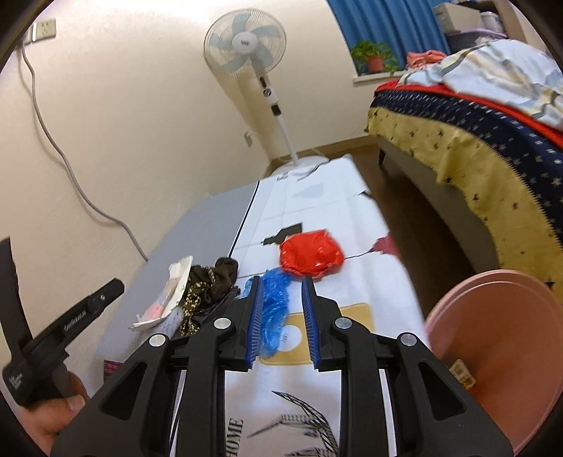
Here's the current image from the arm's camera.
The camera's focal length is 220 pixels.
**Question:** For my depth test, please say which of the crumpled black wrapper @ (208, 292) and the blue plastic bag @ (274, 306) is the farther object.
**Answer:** crumpled black wrapper

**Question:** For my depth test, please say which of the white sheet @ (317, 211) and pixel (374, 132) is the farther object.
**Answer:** pixel (374, 132)

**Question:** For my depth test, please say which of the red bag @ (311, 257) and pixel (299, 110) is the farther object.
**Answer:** pixel (299, 110)

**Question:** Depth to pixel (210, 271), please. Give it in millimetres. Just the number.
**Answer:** 282

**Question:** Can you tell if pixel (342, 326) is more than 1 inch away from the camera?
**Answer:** Yep.

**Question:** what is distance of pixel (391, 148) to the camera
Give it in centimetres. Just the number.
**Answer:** 77.4

